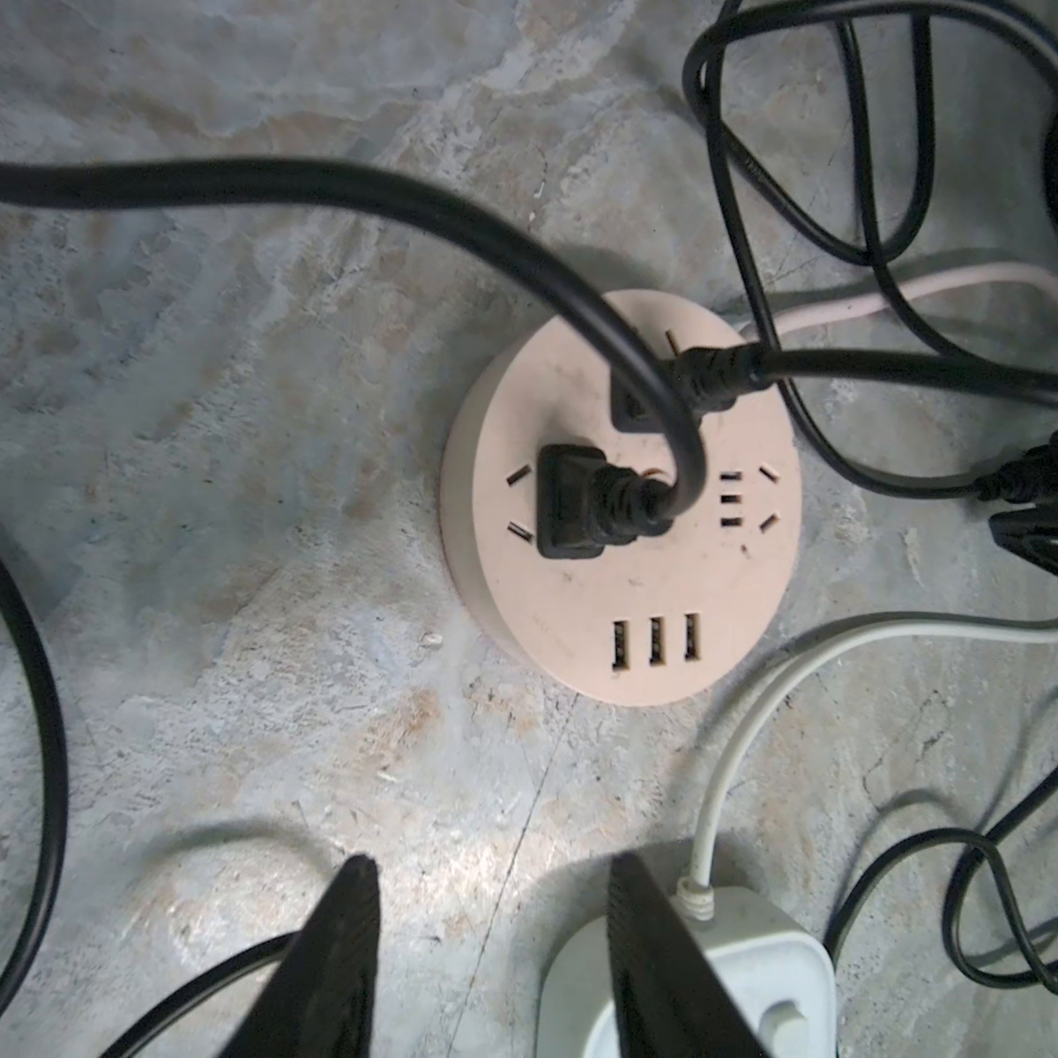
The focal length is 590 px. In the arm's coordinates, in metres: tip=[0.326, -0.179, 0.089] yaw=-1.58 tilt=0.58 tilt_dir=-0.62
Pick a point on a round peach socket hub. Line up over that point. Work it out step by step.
Round peach socket hub: pixel (640, 622)
Going straight down, the gripper lands at: (394, 726)
Error right in the picture ≈ 0.063 m
Error up in the picture ≈ 0.028 m
Picture right, in the arm's axes = (cos(yaw), sin(yaw)) = (cos(-1.58), sin(-1.58)) = (-0.009, -1.000)
Picture up, in the arm's axes = (-sin(yaw), cos(yaw)) = (1.000, -0.009)
Move = error right · picture right + error up · picture up = 0.063 · (-0.009, -1.000) + 0.028 · (1.000, -0.009) = (0.027, -0.063) m
Target = tip + move = (0.326, -0.179) + (0.027, -0.063) = (0.353, -0.242) m
Distance to move = √(0.027² + (-0.063)²) = 0.069 m
Lined up before the move (within 0.02 m)? 0.069 ≥ 0.02, so no
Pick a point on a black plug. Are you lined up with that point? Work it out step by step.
Black plug: pixel (576, 482)
Going straight down, the gripper lands at: (394, 726)
Error right in the picture ≈ 0.034 m
Error up in the picture ≈ 0.062 m
Picture right, in the arm's axes = (cos(yaw), sin(yaw)) = (cos(-1.58), sin(-1.58)) = (-0.009, -1.000)
Picture up, in the arm's axes = (-sin(yaw), cos(yaw)) = (1.000, -0.009)
Move = error right · picture right + error up · picture up = 0.034 · (-0.009, -1.000) + 0.062 · (1.000, -0.009) = (0.062, -0.035) m
Target = tip + move = (0.326, -0.179) + (0.062, -0.035) = (0.388, -0.214) m
Distance to move = √(0.062² + (-0.035)²) = 0.071 m
Lined up (within 0.02 m)? 0.071 ≥ 0.02, so no
